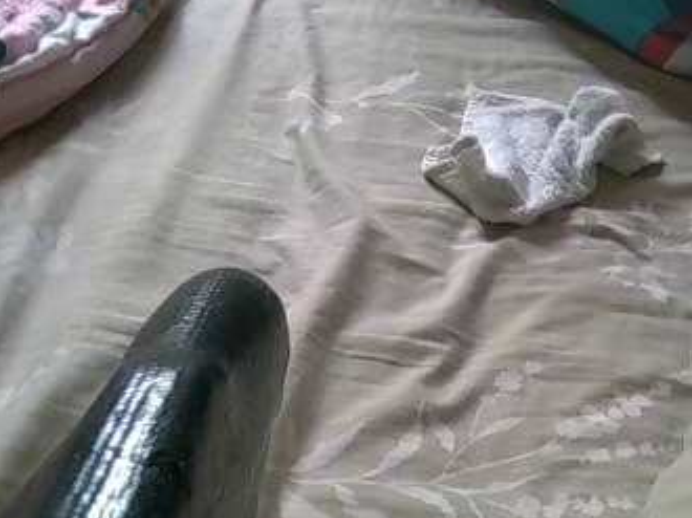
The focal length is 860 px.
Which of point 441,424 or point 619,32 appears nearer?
point 441,424

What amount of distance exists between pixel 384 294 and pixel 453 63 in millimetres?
302

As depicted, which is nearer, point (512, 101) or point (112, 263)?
point (112, 263)

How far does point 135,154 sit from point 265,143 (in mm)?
101

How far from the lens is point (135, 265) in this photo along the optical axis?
23.37 inches

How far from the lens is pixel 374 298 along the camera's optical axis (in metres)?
0.563

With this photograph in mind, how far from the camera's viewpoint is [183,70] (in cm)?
77.5

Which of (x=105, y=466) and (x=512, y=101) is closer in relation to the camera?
(x=105, y=466)

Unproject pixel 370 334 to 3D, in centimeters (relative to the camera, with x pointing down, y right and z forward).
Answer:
(4.8, 1.5, 53.9)

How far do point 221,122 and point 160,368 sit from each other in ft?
2.159

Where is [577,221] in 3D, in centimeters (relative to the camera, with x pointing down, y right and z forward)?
(-2.8, 17.3, 62.0)

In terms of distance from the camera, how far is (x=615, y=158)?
0.654 meters

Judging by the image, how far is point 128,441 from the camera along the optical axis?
0.067 metres

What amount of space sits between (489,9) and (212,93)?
0.956 feet

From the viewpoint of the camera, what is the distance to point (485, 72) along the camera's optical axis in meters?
0.763

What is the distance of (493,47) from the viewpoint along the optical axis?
0.792 meters

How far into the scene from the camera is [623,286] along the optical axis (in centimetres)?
57.1

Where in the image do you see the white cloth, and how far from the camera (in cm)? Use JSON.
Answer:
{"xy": [533, 154], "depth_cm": 65.3}
